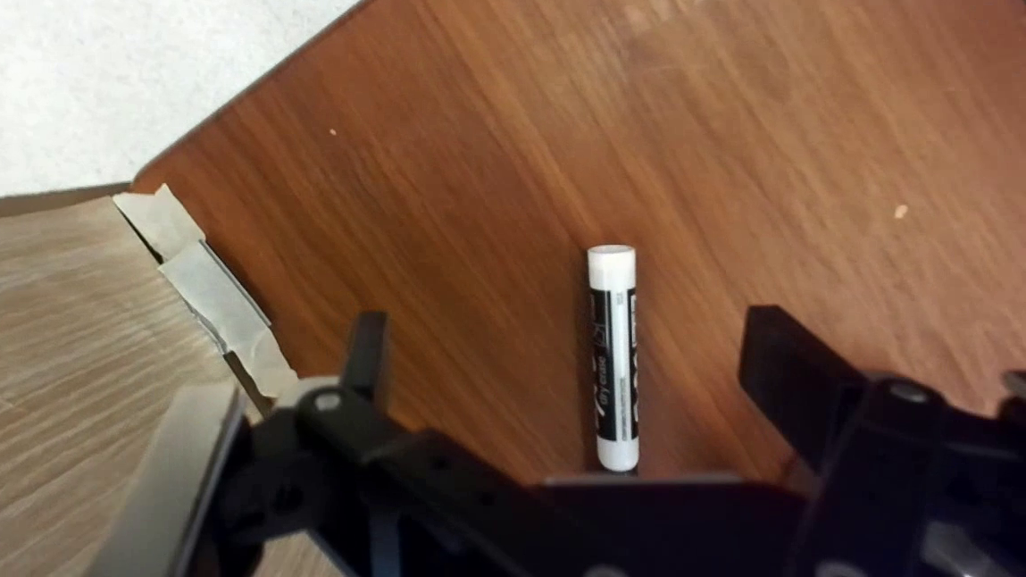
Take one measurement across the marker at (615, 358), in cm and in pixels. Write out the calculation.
True size ~ 1.6 cm
Opposite edges: (593, 358), (636, 358)
Size in the image = 636 - 593 = 43 px
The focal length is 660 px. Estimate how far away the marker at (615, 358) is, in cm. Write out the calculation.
Distance = focal length * true size / size in the image = 660 * 1.6 / 43 = 24.6 cm
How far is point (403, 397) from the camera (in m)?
0.289
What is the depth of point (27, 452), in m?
0.183
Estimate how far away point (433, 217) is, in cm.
27.1
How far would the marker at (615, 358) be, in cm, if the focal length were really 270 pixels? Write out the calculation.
Distance = focal length * true size / size in the image = 270 * 1.6 / 43 = 10.0 cm
